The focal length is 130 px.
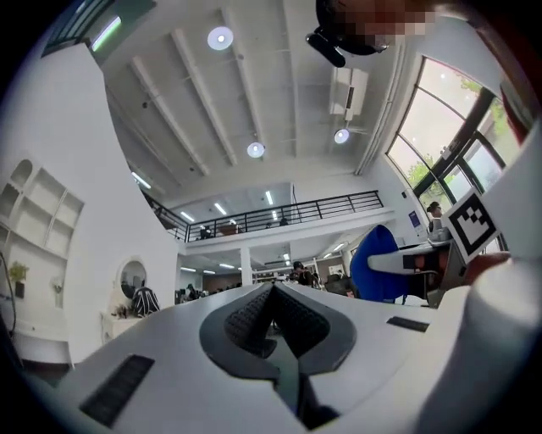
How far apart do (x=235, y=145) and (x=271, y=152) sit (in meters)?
1.626

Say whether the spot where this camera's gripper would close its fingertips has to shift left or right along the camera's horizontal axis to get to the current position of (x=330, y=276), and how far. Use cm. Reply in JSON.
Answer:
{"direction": "right", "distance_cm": 148.1}

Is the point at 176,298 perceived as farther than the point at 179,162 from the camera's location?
No

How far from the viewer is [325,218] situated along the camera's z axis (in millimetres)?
4013

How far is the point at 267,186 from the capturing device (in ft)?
18.261

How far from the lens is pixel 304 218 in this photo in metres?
4.688

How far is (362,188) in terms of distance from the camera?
4833 millimetres

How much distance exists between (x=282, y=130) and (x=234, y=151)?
2.264 m

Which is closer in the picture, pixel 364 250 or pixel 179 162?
pixel 364 250

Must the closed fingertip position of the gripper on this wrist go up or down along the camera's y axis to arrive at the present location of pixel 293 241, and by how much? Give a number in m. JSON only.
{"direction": "down", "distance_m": 0.669}

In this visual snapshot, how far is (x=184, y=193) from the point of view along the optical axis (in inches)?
230.54

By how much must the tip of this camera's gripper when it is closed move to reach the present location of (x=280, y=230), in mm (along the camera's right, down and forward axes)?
(305, 338, 3961)

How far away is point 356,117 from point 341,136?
58.04 inches

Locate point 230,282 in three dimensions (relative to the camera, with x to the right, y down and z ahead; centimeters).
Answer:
(-230.5, 367.7, 676.3)

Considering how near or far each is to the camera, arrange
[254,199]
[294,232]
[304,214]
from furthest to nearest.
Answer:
1. [254,199]
2. [304,214]
3. [294,232]

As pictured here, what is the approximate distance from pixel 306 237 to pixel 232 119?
5055mm

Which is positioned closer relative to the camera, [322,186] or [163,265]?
[163,265]

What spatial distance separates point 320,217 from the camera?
426.6cm

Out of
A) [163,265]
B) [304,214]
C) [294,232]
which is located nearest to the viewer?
[163,265]

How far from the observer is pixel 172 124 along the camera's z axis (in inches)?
133.70

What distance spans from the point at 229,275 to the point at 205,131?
729.9 centimetres

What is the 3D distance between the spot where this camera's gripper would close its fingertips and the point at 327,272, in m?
8.938

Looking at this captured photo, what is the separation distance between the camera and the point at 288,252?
19.040 ft

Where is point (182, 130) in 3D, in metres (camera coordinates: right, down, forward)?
(-3.509, -3.493, 3.914)

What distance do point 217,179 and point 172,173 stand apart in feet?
7.562

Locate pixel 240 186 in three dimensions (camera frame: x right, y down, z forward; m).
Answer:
(-1.338, -1.462, 5.549)

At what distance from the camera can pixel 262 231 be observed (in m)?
4.141
